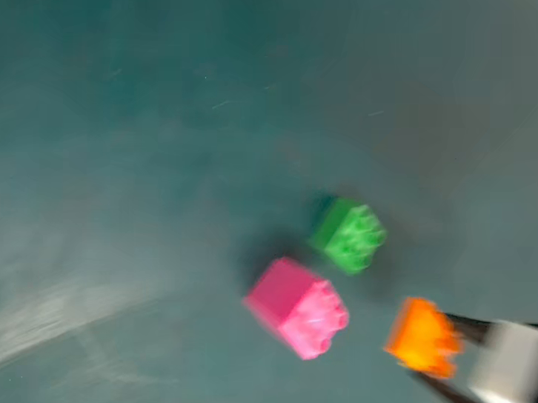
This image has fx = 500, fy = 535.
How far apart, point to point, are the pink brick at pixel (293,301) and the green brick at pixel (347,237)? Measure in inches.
2.3 in
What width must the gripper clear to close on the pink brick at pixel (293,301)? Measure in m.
0.050 m
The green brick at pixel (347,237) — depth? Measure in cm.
30.1 cm
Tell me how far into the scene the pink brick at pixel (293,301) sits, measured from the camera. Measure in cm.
26.3 cm
